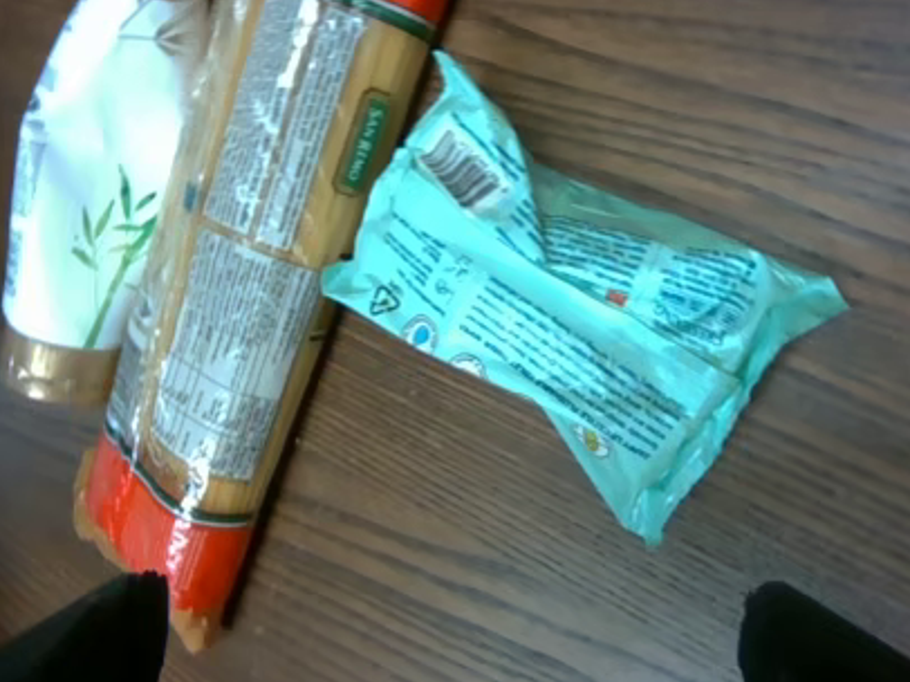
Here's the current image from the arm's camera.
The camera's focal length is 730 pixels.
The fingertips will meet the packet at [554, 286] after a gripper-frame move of 2 cm to the right, 1 cm up and 10 cm forward.
